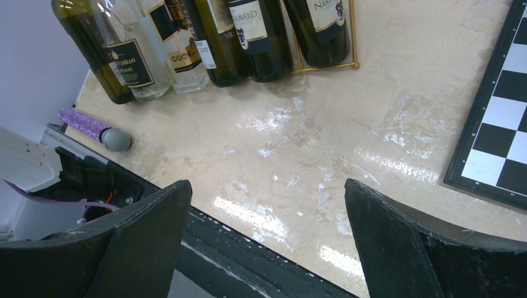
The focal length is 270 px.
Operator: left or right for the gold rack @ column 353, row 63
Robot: Right
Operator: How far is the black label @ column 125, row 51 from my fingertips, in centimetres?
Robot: 44.1 cm
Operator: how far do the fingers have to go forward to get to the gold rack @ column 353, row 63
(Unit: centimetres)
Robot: 30.5 cm
